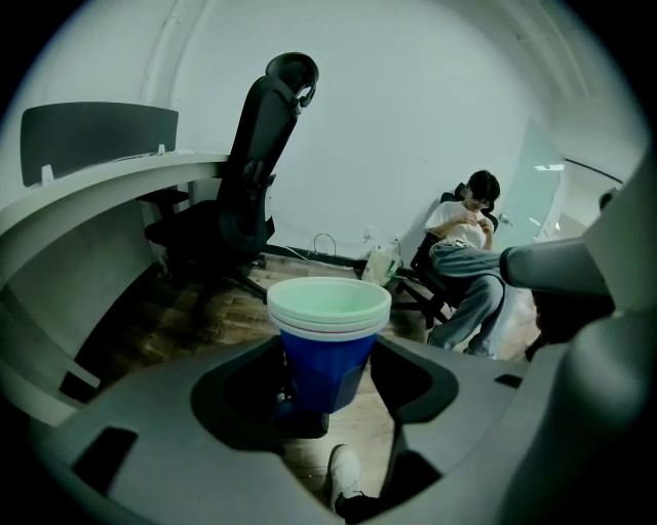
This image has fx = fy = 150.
Give the 3D distance separating the point at (404, 226) and the point at (401, 241). -> 0.5 ft
How far would I have to move to get from the point at (275, 203) to the point at (389, 212) in a straight line? -> 2.9 ft
What's the z-distance of the point at (402, 194) from the camera? -> 3.6 ft
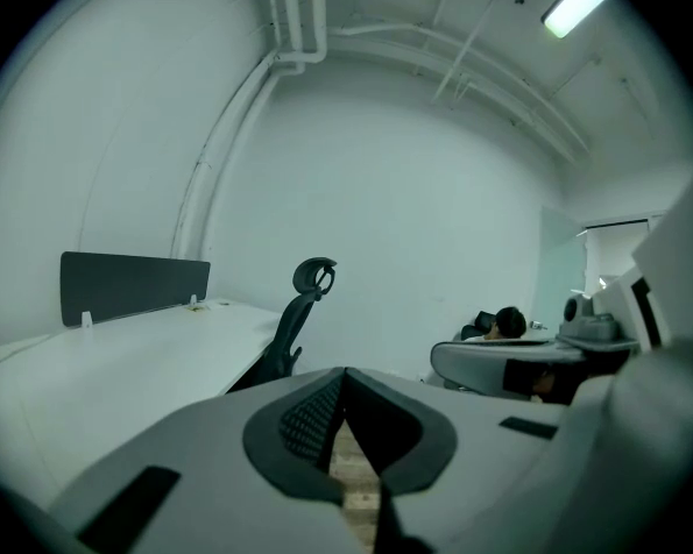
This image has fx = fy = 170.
Give the 3D distance separating the point at (481, 207) and the point at (280, 231). -> 5.6 ft
How far would I have to move to get from the point at (358, 194) to the point at (366, 221) in a straight line? -> 0.7 ft
What's the z-distance of the point at (481, 207) from the camera? -> 4.3 ft
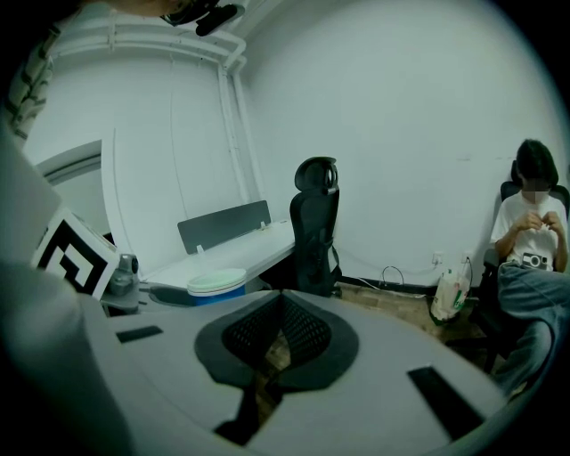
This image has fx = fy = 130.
Give the 3D distance separating the point at (229, 173) and the point at (264, 111). -> 2.6 ft
How far would I have to move to get from the point at (159, 240) to the point at (319, 109) in a straight line? -> 5.3 ft
What's the z-distance of the point at (159, 240) from the camera? -> 2.5 ft
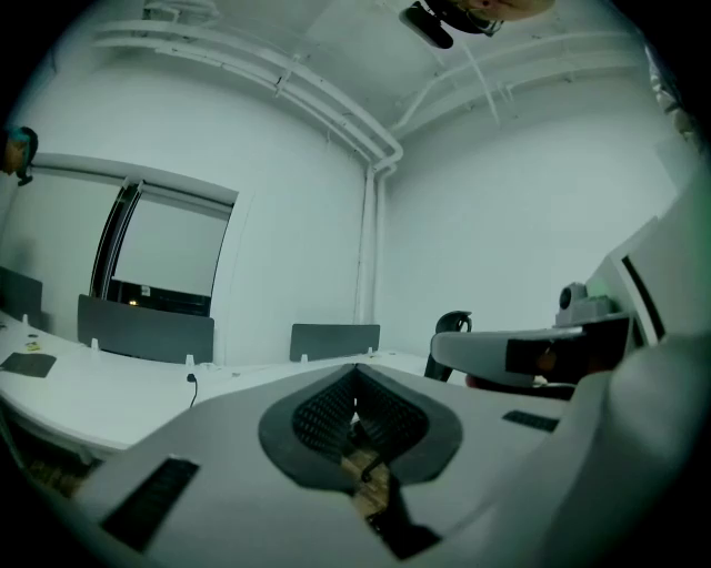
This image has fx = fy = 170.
Give the 3D distance separating the point at (327, 356) and the point at (463, 281). -> 4.0 ft
How far would I have to move to get from the point at (229, 229) to the point at (236, 217) in a straight line? -> 0.3 ft
What's the z-distance of the point at (327, 356) from the camera? -> 3.6 ft
